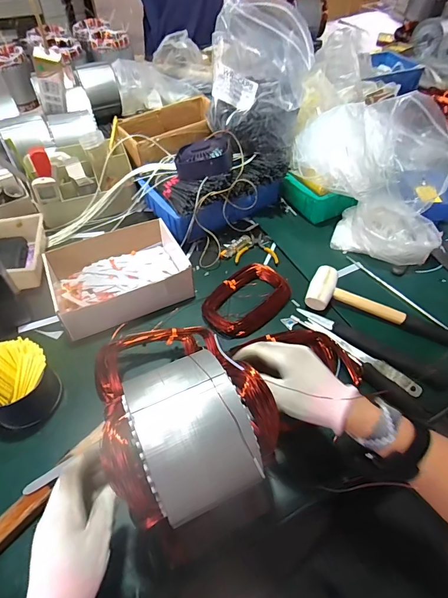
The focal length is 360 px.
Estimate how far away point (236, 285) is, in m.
0.669
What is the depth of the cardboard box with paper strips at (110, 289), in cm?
69.4
